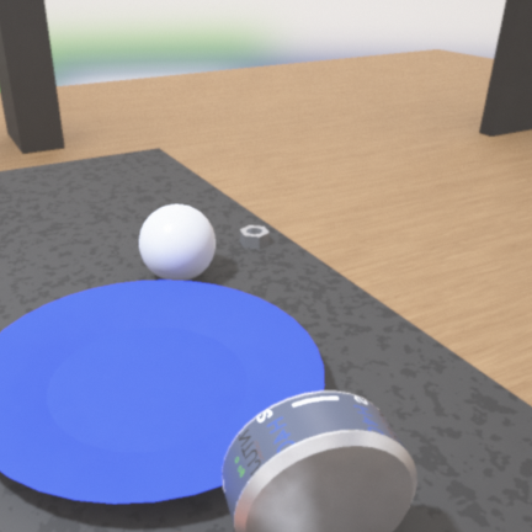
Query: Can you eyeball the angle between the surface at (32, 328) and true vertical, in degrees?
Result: 74°
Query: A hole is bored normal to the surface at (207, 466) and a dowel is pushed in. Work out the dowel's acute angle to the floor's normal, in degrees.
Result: 16°
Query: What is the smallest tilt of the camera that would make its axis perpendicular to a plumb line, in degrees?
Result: 27°
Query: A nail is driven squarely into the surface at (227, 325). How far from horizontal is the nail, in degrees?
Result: 72°
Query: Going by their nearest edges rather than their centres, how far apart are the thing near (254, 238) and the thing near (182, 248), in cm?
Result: 5.4 cm
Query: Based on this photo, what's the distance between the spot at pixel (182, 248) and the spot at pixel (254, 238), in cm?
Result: 11.3 cm
